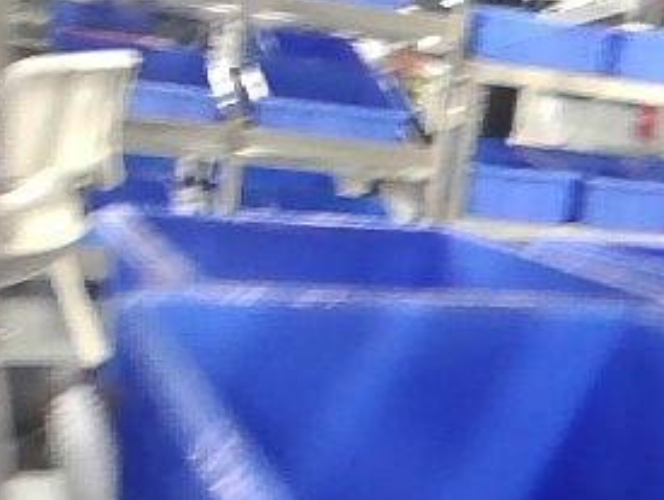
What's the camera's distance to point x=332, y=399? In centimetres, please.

Roughly 68.2 centimeters.

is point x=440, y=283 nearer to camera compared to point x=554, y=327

No.

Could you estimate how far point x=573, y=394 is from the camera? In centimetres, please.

Roughly 72.7 centimeters.

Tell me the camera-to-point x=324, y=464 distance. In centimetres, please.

Roughly 68.7 centimeters.

